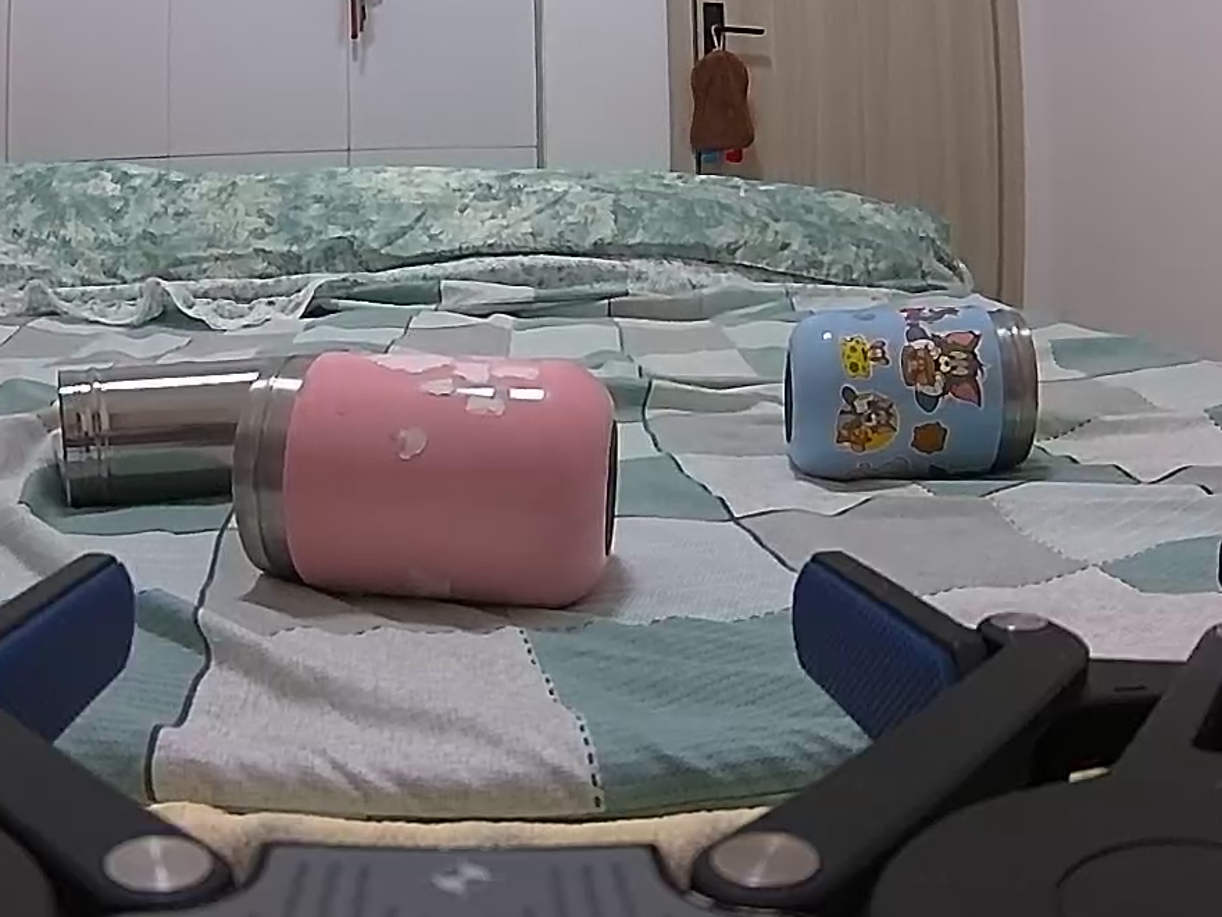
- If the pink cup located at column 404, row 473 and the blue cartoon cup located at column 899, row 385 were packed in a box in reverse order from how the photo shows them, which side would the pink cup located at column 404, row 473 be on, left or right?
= right
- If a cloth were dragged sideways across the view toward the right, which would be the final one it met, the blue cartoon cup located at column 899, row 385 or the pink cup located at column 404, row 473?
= the blue cartoon cup
